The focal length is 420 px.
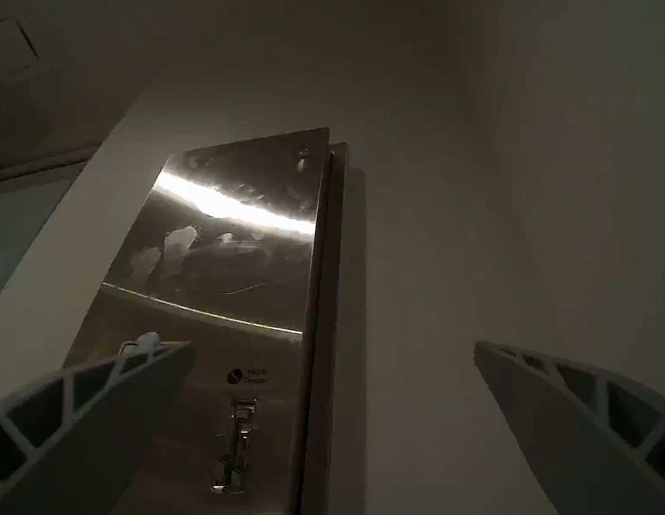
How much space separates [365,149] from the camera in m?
0.729

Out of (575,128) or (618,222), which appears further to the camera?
(575,128)

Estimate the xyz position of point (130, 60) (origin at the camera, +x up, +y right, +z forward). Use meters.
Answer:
(0.821, -0.847, 1.608)

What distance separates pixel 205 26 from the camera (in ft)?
4.876

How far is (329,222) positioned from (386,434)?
12.15 inches

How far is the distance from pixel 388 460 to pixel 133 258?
16.74 inches

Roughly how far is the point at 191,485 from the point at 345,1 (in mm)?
1503

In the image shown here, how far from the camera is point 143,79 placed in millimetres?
1663

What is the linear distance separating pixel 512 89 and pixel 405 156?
0.650 feet

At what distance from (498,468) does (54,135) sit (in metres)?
2.179

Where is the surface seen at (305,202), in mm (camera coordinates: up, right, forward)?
(76, -37, 572)

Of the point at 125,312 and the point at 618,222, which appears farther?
the point at 125,312

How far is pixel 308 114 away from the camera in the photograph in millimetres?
862

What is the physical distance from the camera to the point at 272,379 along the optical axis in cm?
40.5

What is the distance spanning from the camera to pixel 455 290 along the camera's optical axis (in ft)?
1.626

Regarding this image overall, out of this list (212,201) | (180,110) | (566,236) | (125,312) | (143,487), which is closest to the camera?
(143,487)

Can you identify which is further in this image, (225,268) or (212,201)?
(212,201)

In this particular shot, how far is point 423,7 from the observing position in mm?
1166

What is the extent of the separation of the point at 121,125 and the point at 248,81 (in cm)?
35.5

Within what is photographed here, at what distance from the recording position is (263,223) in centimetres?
56.1

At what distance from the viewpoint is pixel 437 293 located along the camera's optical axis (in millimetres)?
498

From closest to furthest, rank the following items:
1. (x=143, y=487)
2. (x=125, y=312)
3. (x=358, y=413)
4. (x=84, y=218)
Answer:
(x=143, y=487), (x=358, y=413), (x=125, y=312), (x=84, y=218)

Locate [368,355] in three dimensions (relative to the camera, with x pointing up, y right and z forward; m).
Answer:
(-0.110, 0.040, 0.463)
